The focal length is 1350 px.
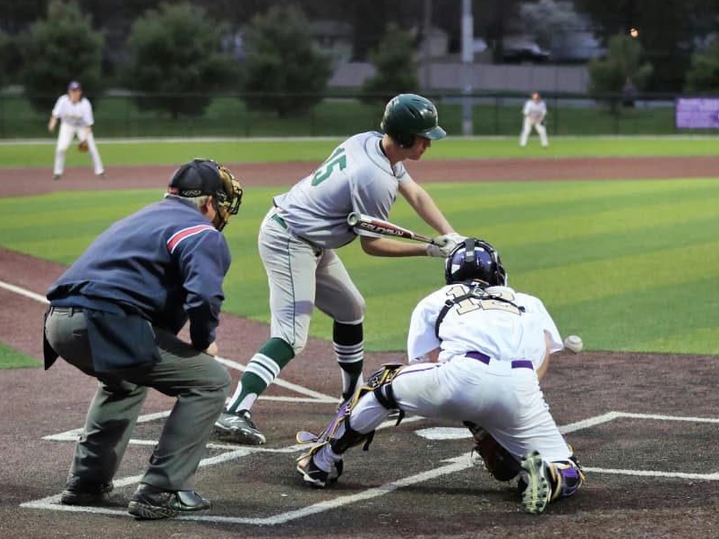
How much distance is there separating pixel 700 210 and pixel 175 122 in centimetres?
3664

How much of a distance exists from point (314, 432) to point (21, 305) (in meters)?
6.32

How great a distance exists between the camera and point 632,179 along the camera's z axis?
28.9 metres

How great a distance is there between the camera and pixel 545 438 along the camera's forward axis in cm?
660

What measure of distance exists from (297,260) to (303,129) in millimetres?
47858

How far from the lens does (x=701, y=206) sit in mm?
22584

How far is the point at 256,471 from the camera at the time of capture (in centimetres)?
739

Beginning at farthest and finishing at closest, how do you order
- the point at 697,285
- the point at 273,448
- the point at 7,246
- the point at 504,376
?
the point at 7,246, the point at 697,285, the point at 273,448, the point at 504,376

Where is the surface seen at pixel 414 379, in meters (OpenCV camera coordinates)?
(0.26, 0.53, 6.56)

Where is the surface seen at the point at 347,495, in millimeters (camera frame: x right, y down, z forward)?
(-59, 1141, 6816)

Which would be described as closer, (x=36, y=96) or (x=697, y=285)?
(x=697, y=285)

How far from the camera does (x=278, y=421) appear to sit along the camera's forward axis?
28.5 ft

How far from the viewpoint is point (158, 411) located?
9.02m

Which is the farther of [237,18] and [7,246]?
[237,18]

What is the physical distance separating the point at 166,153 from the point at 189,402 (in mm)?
35481

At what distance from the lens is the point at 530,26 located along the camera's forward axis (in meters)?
79.0

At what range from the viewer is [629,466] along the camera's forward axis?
735 centimetres

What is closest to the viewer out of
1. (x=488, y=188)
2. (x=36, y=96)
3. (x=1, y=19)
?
(x=488, y=188)

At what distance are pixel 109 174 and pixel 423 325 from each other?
25.6m

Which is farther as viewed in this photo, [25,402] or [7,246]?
[7,246]

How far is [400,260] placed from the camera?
16.6 m

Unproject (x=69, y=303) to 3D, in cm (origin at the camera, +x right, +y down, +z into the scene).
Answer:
(-137, 16, 633)

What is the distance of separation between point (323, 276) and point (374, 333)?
3.57m
